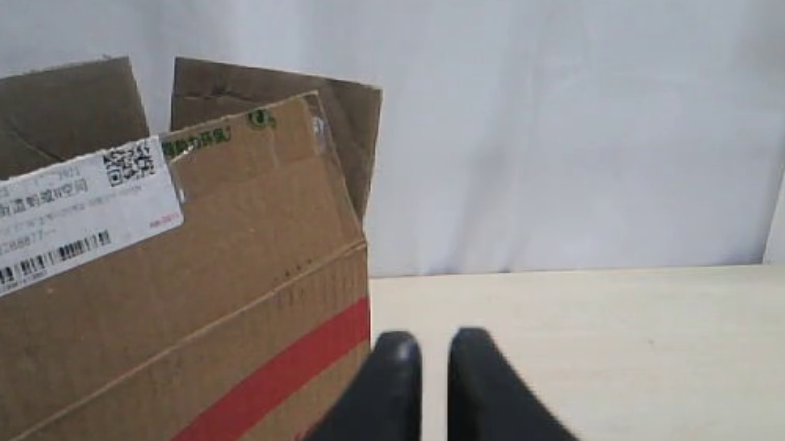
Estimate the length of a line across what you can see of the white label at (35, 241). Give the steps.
Actual size ≈ 3.0 cm
Edge pixels: (11, 177), (49, 277)
Apparent size = √((49 - 11)² + (277 - 177)²) = 107 px
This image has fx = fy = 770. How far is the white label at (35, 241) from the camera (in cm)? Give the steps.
Depth = focal length · actual size / apparent size = 770 · 3.0 / 107 = 21.6 cm
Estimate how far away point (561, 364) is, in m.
0.575
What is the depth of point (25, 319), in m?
0.216
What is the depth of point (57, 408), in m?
0.224
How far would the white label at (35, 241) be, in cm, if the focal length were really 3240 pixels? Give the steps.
Depth = focal length · actual size / apparent size = 3240 · 3.0 / 107 = 90.8 cm
